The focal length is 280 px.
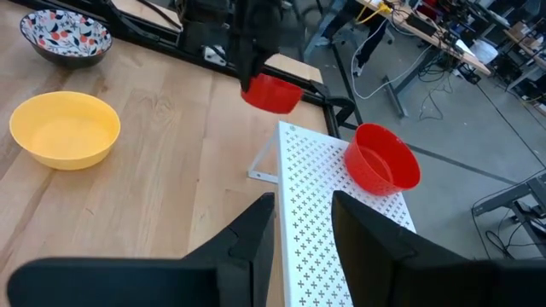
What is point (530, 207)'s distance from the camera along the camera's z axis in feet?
7.61

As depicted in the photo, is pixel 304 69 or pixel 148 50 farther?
pixel 304 69

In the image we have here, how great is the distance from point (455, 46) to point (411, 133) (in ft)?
2.81

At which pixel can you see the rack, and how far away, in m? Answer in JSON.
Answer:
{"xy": [320, 182], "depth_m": 0.379}

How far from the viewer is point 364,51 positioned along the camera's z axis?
2816mm

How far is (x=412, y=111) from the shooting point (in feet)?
10.24

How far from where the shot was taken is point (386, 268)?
64mm

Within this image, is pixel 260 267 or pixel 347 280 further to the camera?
pixel 347 280

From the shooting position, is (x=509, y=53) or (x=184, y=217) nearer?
(x=184, y=217)

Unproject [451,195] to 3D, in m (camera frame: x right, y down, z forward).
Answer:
(1.567, 0.355, 2.423)

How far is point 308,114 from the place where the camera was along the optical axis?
70.0 cm

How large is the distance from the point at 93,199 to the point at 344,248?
0.39 meters

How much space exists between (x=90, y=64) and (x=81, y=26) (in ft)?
0.26

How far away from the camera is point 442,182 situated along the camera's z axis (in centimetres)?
248.8

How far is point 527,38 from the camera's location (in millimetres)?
4475

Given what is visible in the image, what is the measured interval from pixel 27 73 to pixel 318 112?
0.58 metres

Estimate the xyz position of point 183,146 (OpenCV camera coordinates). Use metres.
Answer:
(-0.158, -0.016, 0.481)

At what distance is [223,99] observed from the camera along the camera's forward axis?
0.60 metres

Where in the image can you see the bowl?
(271,92)
